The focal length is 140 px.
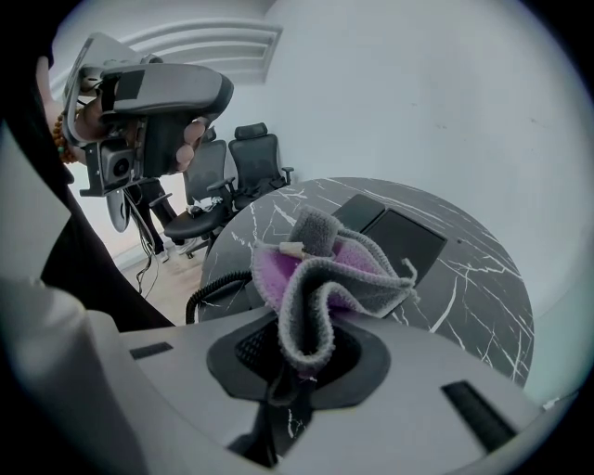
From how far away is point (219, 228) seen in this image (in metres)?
1.224

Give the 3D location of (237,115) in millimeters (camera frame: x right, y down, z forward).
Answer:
(-654, -1247, 1116)

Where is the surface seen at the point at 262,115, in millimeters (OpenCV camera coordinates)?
(-413, -1301, 1216)

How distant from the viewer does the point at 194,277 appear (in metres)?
1.048

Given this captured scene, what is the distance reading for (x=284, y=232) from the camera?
289 millimetres

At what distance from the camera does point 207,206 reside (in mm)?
1060

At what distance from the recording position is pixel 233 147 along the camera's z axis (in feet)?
3.993

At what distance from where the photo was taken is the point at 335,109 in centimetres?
67.5

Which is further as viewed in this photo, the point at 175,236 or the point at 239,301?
the point at 175,236

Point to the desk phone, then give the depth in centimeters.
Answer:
(399, 237), 12.1 centimeters

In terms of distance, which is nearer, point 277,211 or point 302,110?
point 277,211

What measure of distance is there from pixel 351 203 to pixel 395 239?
0.071 m

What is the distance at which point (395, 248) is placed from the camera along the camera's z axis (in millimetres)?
118

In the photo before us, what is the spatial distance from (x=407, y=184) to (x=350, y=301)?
0.713 meters

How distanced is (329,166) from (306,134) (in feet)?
1.156

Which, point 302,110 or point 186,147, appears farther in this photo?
point 302,110

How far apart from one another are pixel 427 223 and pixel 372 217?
0.290 meters

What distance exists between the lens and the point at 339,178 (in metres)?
0.594
